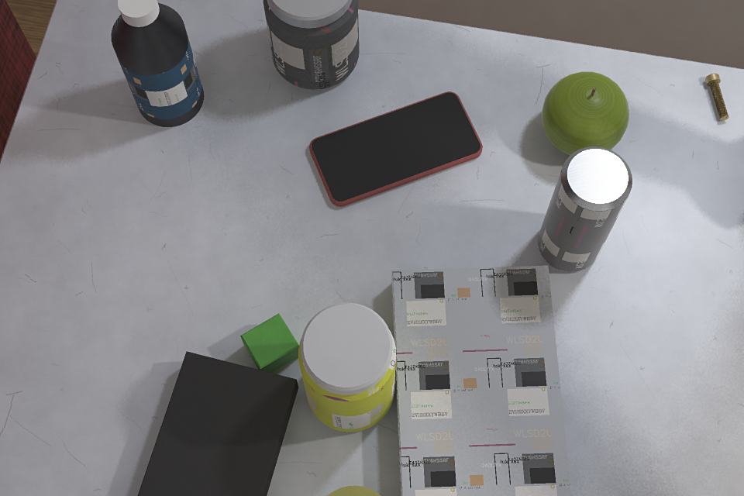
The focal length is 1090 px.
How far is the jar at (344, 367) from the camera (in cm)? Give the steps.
Actual span ≈ 6.8 cm
Opposite edges: (300, 367), (394, 367)
Span in pixels = 394 - 300 = 94 px
Depth = focal length * actual span / span in pixels = 1090 * 6.8 / 94 = 78.9 cm
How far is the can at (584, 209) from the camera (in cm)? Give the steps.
Actual span ≈ 5.1 cm
Opposite edges: (552, 194), (613, 224)
Span in pixels = sqrt((613 - 552)^2 + (224 - 194)^2) = 68 px
Depth = focal length * actual span / span in pixels = 1090 * 5.1 / 68 = 81.8 cm
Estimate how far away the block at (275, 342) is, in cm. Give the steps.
Actual span ≈ 3.7 cm
Opposite edges: (251, 357), (291, 333)
Span in pixels = sqrt((291 - 251)^2 + (357 - 333)^2) = 47 px
Depth = focal length * actual span / span in pixels = 1090 * 3.7 / 47 = 85.8 cm
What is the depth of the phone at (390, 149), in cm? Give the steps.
Actual span ≈ 14.3 cm
Opposite edges: (320, 175), (471, 120)
Span in pixels = sqrt((471 - 320)^2 + (175 - 120)^2) = 161 px
Depth = focal length * actual span / span in pixels = 1090 * 14.3 / 161 = 96.8 cm
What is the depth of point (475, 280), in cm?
88.5
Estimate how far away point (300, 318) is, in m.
0.906
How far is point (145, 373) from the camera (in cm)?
88.8
